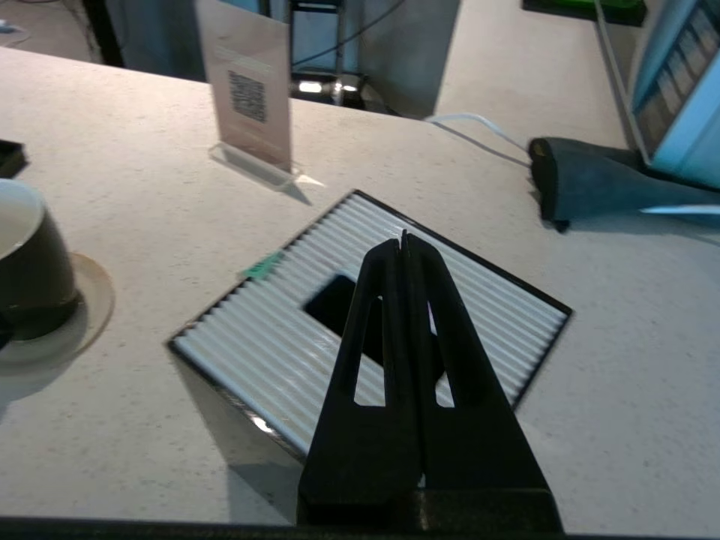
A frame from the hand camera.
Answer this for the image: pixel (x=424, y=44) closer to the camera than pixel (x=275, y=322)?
nope
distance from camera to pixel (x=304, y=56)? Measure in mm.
about 1338 mm
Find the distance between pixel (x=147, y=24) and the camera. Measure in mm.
about 1625 mm
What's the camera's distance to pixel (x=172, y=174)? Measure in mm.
about 498 mm
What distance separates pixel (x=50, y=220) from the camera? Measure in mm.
about 334 mm
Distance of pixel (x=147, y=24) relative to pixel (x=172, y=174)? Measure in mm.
about 1442 mm
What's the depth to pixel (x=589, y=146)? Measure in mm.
about 520 mm
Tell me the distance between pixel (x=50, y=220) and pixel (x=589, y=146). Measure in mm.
about 509 mm
